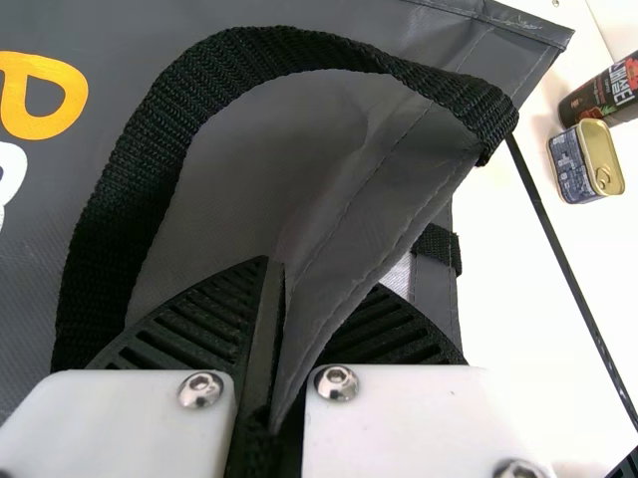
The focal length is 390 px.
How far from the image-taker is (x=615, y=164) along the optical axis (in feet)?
1.58

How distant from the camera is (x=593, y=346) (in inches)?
18.00

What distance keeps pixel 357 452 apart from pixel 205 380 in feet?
0.10

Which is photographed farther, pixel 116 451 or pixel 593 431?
pixel 593 431

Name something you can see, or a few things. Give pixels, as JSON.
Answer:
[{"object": "strap", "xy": [164, 149]}]

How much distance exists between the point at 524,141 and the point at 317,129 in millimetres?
391

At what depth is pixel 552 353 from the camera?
429 mm

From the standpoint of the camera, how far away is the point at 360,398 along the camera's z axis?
0.07 meters

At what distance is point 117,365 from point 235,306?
0.101ft

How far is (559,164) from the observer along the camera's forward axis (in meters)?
0.49

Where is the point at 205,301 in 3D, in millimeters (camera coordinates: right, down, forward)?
(-30, 18, 104)

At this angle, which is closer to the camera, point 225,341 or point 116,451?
point 116,451

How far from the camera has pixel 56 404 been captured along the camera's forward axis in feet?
0.23

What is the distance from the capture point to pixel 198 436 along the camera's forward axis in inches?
2.57

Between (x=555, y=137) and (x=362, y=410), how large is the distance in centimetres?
54.7

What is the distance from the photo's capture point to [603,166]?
0.47m

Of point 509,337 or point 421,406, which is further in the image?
point 509,337

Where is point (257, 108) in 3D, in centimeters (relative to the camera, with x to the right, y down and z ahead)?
(-3.3, -6.6, 20.6)
